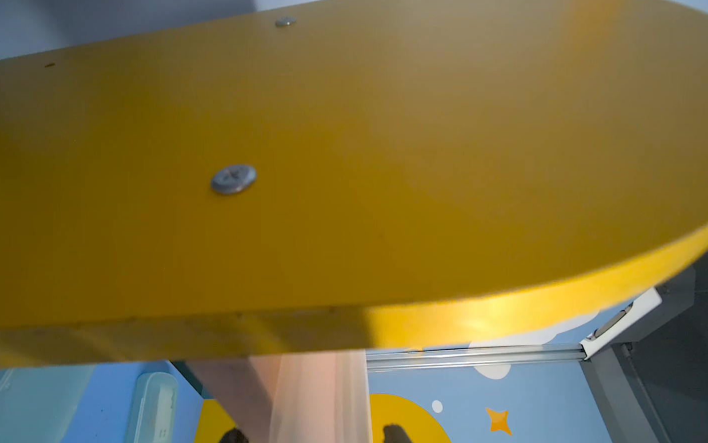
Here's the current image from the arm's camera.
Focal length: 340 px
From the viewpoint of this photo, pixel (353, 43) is 0.128 meters away.
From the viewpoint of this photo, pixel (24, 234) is 0.066 meters away.
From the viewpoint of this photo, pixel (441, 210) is 0.063 meters away.
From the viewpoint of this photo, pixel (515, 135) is 0.077 meters away.
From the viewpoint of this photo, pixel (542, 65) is 0.099 meters away.
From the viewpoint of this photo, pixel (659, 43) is 0.101 meters away.
